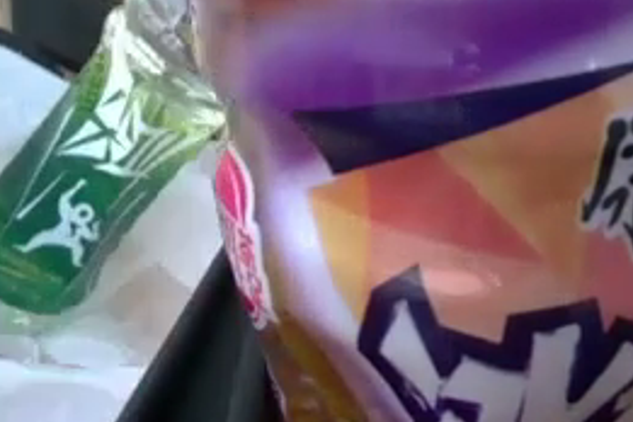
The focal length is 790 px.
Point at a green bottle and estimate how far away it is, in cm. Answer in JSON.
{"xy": [137, 117], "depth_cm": 29.9}
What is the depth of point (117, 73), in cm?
29.7
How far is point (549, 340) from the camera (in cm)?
6.9
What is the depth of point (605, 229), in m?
0.065
